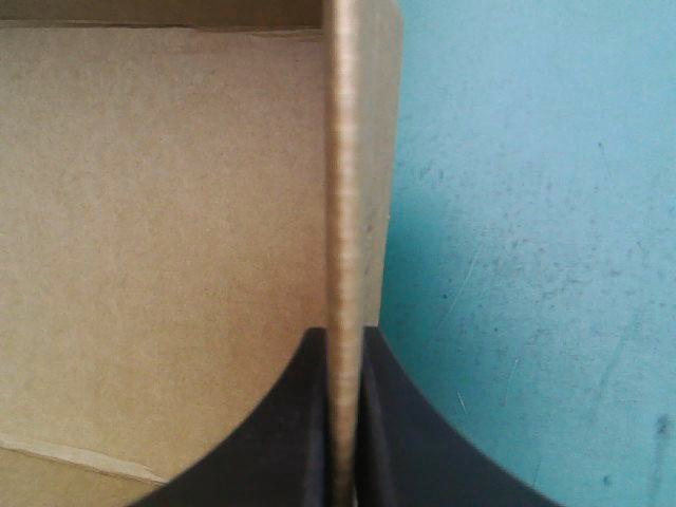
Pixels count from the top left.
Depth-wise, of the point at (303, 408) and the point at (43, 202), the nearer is the point at (303, 408).
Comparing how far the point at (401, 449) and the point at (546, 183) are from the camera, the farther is the point at (546, 183).
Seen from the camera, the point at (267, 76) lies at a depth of 171 mm.
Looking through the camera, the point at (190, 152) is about 177 mm away.
